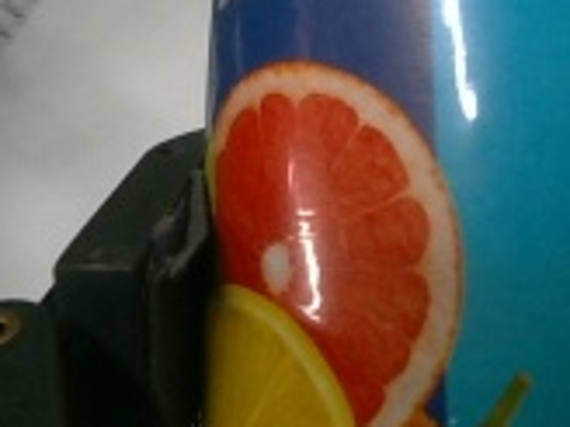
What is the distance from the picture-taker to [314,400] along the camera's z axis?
64 millimetres

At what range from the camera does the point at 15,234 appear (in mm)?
359

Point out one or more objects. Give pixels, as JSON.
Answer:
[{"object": "cling film", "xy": [491, 154]}]

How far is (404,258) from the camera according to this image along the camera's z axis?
6.1 centimetres

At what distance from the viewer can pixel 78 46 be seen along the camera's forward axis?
37.7 centimetres

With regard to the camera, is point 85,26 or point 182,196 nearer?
point 182,196

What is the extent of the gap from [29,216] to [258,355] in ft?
1.017

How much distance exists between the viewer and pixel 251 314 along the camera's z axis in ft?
0.226

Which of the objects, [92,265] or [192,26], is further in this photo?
[192,26]

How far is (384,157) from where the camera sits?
0.203 ft

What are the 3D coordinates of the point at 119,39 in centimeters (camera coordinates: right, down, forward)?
(-7.5, -8.1, 35.8)

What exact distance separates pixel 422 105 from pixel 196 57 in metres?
0.270

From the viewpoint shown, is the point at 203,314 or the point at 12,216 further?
the point at 12,216

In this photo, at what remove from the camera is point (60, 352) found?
0.070m

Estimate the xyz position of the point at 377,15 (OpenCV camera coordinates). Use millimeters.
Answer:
(8, -17, 62)

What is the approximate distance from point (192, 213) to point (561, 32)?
42 millimetres

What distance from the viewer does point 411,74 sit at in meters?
0.061

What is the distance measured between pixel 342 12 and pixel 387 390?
32 mm
